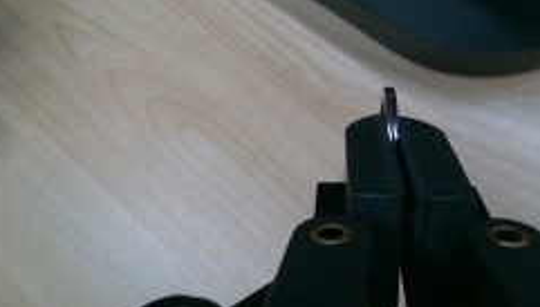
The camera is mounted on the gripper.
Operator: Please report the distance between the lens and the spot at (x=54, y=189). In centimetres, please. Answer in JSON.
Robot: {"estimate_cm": 26.1}
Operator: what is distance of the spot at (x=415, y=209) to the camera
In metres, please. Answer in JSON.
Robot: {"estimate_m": 0.077}
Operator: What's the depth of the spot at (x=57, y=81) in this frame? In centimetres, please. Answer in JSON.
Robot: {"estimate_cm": 27.5}
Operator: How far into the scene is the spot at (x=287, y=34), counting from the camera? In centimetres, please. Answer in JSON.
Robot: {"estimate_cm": 24.3}
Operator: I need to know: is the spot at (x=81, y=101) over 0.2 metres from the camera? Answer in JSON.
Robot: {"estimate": true}
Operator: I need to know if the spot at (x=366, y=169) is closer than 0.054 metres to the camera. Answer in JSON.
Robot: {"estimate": false}
